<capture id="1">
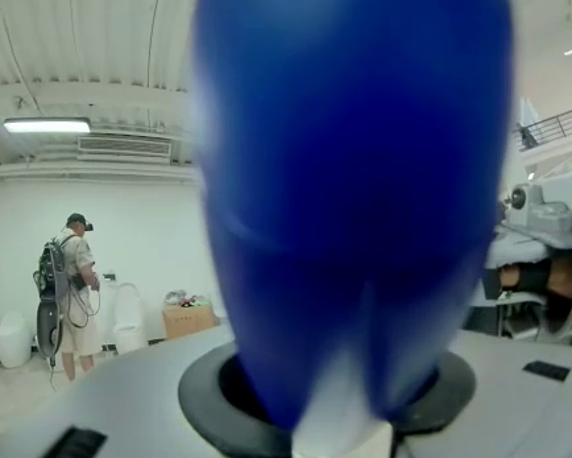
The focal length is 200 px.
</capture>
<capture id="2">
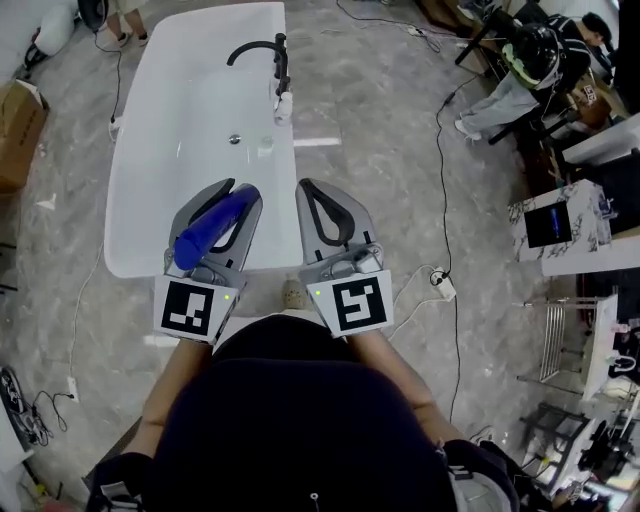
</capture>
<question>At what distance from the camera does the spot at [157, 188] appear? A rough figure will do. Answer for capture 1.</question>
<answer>Relative to the camera, the spot at [157, 188] sits at a depth of 2.9 metres.</answer>
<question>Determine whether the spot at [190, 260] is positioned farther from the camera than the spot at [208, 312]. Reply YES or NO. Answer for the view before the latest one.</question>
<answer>YES</answer>
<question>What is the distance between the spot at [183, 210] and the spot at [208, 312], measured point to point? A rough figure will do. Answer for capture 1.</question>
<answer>The spot at [183, 210] and the spot at [208, 312] are 1.6 metres apart.</answer>
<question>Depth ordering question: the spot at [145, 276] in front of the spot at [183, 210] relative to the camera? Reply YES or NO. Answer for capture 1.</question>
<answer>YES</answer>
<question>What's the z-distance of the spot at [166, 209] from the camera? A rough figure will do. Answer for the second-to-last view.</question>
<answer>As far as I can tell, the spot at [166, 209] is 2.9 metres from the camera.</answer>
